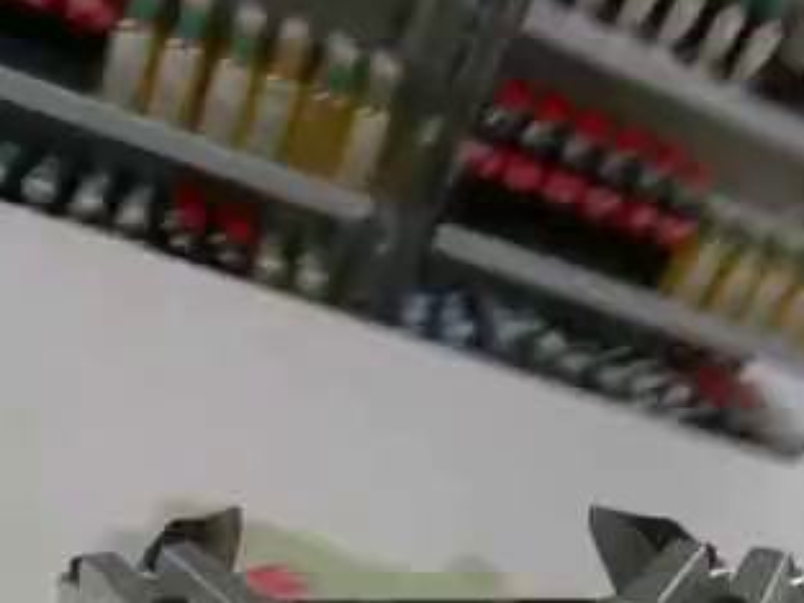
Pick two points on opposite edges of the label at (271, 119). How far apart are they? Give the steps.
True size ≈ 11.3 cm
Opposite edges: (261, 153), (283, 80)
Apparent size = √((283 - 261)² + (153 - 80)²) = 76 px
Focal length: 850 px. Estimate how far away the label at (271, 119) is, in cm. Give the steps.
Distance = focal length · true size / apparent size = 850 · 11.3 / 76 = 126.4 cm
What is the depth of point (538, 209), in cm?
139.8
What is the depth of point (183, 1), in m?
1.211
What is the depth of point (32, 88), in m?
1.172
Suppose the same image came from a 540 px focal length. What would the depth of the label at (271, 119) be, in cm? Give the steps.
Distance = focal length · true size / apparent size = 540 · 11.3 / 76 = 80.3 cm
